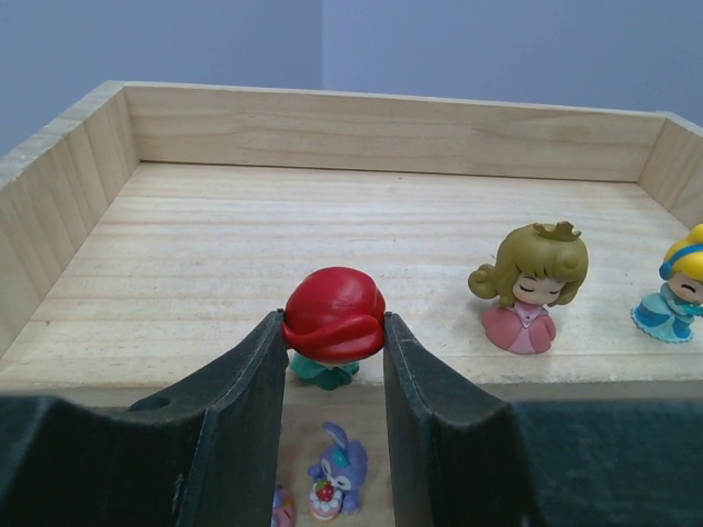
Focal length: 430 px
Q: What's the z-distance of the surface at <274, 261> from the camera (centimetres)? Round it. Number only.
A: 23
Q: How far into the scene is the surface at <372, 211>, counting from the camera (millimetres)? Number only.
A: 272
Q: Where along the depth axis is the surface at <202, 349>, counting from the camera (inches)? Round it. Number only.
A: 7
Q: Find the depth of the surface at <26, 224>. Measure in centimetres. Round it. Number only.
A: 18
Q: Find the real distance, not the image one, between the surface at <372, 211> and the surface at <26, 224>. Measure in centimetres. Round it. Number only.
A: 18
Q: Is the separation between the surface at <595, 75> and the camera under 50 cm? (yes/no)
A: No
